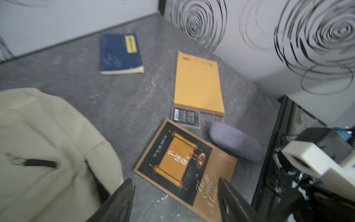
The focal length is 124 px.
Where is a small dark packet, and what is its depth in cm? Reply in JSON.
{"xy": [186, 116], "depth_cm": 37.0}
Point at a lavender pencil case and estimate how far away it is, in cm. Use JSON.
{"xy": [236, 141], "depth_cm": 33.6}
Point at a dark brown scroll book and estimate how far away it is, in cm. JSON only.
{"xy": [184, 163], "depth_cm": 29.9}
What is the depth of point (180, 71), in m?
0.464
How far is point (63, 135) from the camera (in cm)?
26.0
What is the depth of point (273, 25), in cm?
45.1
